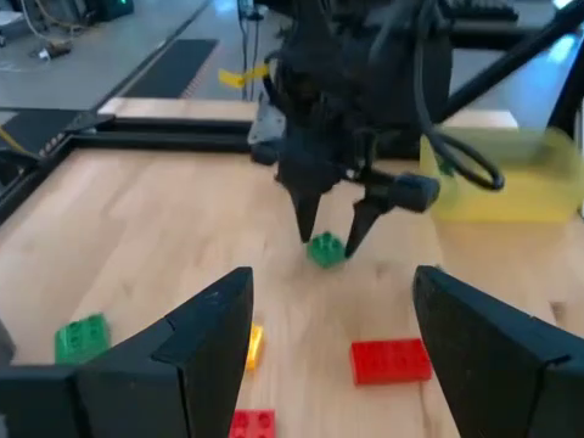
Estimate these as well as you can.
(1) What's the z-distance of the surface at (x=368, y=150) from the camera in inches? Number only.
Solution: 13.3
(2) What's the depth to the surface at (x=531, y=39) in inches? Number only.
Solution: 18.6
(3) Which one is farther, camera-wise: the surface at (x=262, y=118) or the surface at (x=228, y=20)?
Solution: surface at (x=228, y=20)
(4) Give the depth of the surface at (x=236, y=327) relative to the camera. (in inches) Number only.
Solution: 3.5
